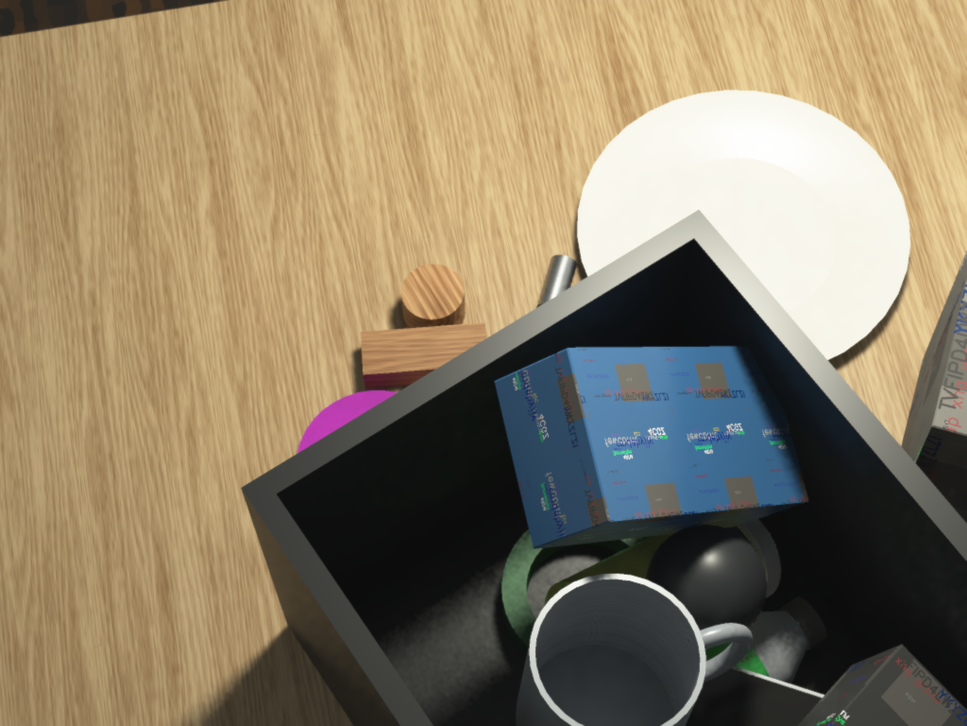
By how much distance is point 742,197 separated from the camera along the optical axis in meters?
1.337

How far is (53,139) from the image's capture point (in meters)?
1.375

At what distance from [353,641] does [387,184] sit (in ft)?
1.521

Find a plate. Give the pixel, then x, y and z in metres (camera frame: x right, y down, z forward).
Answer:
(762, 202), at (0.194, -0.111, 1.335)

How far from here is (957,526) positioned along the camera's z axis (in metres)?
0.994

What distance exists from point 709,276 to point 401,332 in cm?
26.6

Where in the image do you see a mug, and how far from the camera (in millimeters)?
(619, 656), 1064 millimeters

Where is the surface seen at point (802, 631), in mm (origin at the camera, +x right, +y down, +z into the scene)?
(191, 161, 1156)

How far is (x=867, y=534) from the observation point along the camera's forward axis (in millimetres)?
1084

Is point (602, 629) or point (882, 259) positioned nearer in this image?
point (602, 629)

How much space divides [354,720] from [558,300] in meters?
0.292

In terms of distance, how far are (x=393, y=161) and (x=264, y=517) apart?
0.424m

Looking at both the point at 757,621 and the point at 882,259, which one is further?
the point at 882,259

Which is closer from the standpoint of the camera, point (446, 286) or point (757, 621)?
point (757, 621)

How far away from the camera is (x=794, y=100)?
135.8 cm

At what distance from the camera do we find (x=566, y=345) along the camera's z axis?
1.086 m

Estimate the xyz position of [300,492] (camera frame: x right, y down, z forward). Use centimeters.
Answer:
(-9.8, 6.9, 102.7)

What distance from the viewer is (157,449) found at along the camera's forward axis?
1.264 m

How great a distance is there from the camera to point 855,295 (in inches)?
50.88
